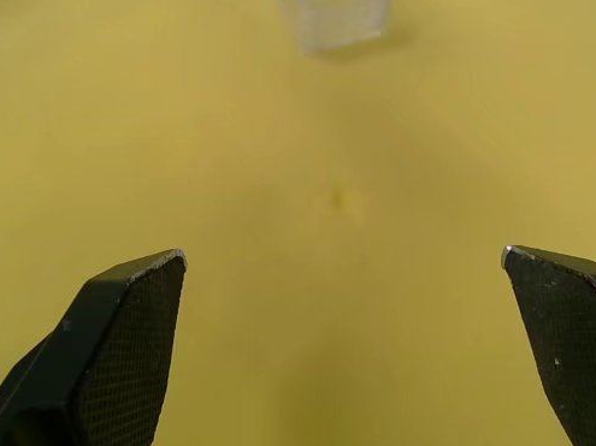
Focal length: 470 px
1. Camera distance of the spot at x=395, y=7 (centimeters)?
19.1
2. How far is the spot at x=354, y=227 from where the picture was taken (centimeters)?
14.7
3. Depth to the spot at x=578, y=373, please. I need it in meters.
0.076
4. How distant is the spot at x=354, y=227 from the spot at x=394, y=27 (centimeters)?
9.1
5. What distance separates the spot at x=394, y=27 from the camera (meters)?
0.187
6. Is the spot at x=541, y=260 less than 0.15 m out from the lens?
yes
